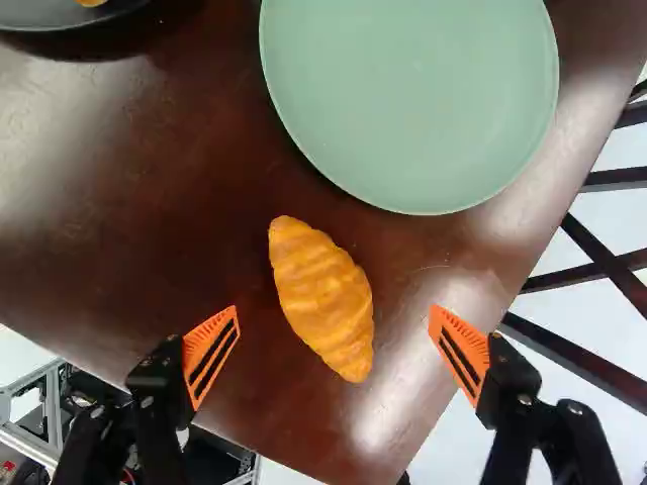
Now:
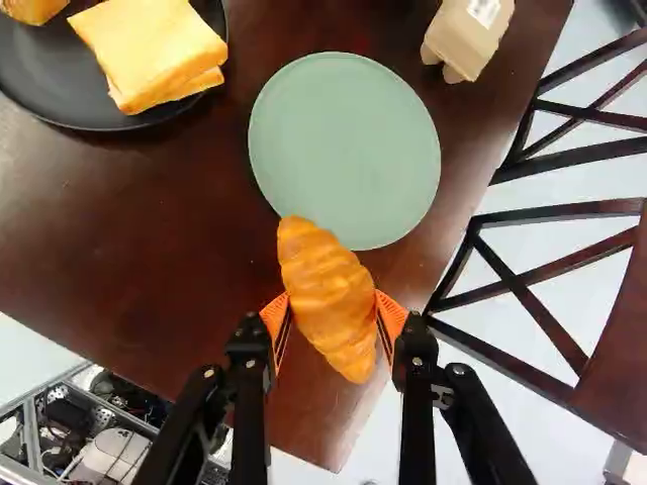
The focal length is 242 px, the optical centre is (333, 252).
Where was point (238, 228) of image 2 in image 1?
[246, 179]
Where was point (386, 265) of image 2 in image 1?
[462, 237]
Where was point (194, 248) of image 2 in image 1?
[185, 206]
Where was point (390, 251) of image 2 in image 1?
[468, 218]
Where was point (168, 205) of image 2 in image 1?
[145, 143]
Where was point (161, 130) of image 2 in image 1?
[132, 28]
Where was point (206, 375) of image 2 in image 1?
on the gripper
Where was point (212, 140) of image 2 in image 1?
[206, 41]
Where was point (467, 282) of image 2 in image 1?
hidden
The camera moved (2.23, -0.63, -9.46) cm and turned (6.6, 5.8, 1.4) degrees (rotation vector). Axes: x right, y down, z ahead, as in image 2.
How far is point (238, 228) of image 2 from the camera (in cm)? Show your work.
Match in image 1: (246, 179)
Lens distortion: small
Corrected for the turn = (246, 179) rotated by (-6.6, -5.8, -1.4) degrees = (219, 209)
Disparity in x = 219 − 238 = -19 px
Pixels from centre = 219 − 333 = -114 px
Depth = (focal length × move right − pixels from centre × move ahead) / disparity = (242 × 2.23 − (-114) × (-9.46)) / (-19) = (539.66 − 1078.44) / (-19) = -538.78 / (-19) = 28.4 cm
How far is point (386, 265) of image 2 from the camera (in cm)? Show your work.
Match in image 1: (462, 237)
Lens distortion: small
Corrected for the turn = (462, 237) rotated by (-6.6, -5.8, -1.4) degrees = (432, 262)
Disparity in x = 432 − 386 = 46 px
Pixels from centre = 432 − 333 = 99 px
Depth = (focal length × move right − pixels from centre × move ahead) / disparity = (242 × 2.23 − 99 × (-9.46)) / 46 = (539.66 − (-936.54)) / 46 = 1476.2 / 46 = 32.1 cm
